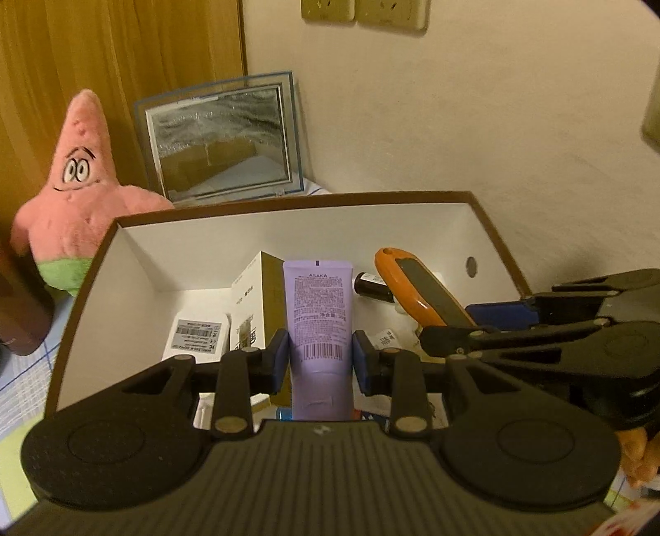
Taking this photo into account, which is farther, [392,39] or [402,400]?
[392,39]

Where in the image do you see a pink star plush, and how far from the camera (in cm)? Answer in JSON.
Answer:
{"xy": [78, 186], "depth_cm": 25.7}

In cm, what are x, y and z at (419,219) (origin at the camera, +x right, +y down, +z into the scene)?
(9.2, -4.0, 27.5)

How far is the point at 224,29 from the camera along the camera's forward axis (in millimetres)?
351

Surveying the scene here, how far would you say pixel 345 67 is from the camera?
1.015 ft

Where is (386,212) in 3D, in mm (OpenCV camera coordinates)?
(59, -44, 267)

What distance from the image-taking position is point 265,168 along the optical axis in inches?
16.07

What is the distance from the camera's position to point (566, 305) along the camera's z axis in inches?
5.20

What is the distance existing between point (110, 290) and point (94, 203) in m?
0.115

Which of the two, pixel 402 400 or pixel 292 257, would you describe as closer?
pixel 402 400

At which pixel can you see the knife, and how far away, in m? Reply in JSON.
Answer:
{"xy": [417, 289], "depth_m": 0.186}

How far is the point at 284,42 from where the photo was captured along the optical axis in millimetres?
343

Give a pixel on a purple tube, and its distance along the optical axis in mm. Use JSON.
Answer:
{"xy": [319, 313], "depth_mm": 154}

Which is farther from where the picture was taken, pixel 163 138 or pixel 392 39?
pixel 163 138

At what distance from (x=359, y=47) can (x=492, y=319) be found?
0.302m

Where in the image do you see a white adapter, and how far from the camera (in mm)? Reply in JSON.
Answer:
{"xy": [196, 336], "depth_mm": 257}

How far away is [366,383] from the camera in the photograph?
0.341 feet

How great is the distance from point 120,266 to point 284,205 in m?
0.167

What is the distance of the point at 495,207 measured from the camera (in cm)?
27.6

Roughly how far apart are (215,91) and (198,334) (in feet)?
0.993

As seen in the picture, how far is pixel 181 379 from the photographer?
0.078 m

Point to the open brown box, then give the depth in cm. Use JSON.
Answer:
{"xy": [289, 202], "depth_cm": 25.5}
